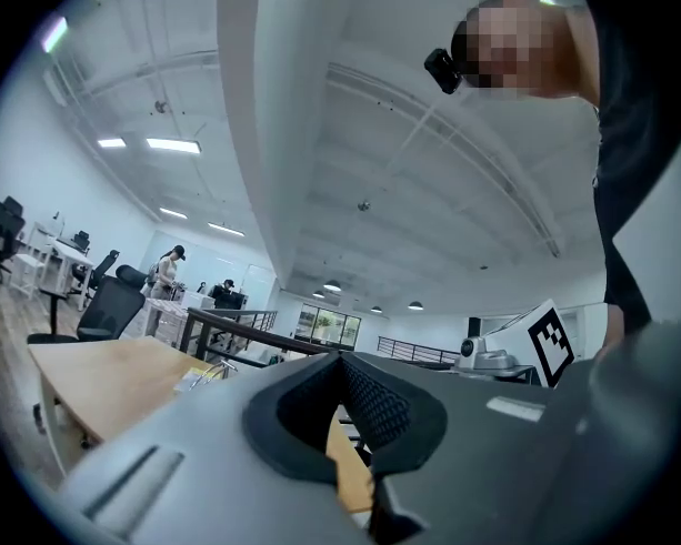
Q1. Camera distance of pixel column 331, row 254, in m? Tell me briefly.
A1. The camera is separated from pixel column 331, row 254 by 5.900 m.

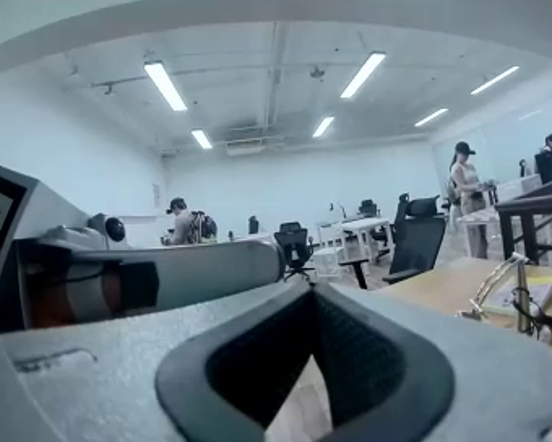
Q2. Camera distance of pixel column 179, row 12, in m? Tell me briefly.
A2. The camera is separated from pixel column 179, row 12 by 0.824 m.

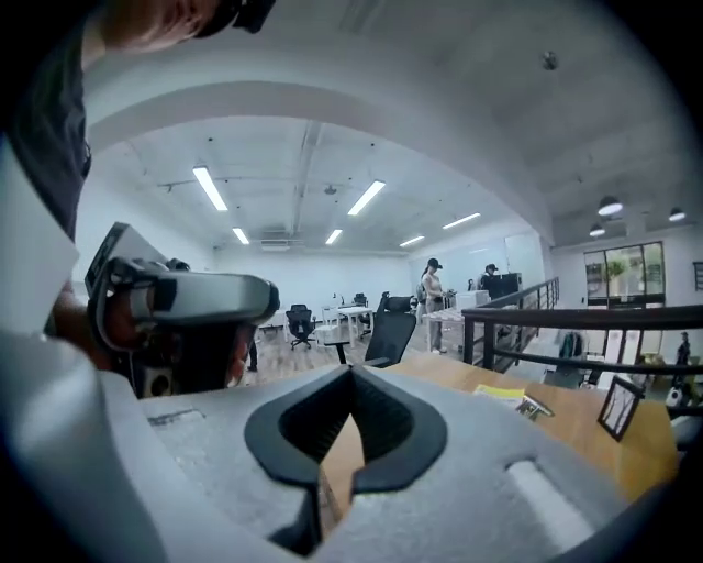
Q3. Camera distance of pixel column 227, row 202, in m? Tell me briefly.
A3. The camera is separated from pixel column 227, row 202 by 2.917 m.

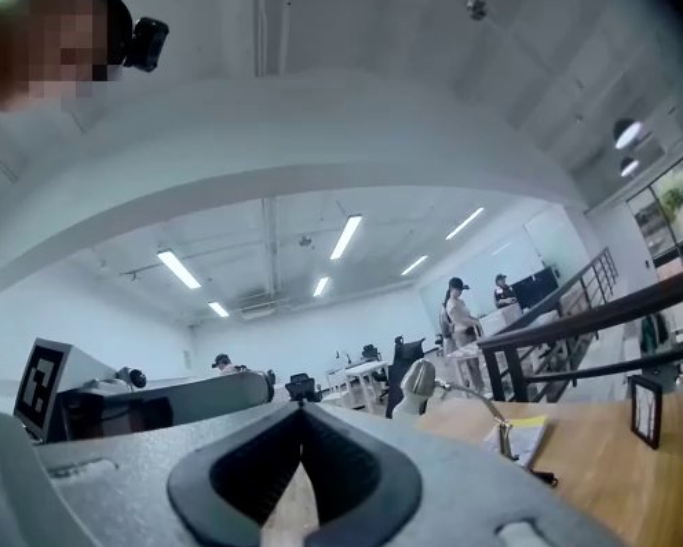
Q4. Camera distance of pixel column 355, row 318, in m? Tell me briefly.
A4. The camera is separated from pixel column 355, row 318 by 5.608 m.

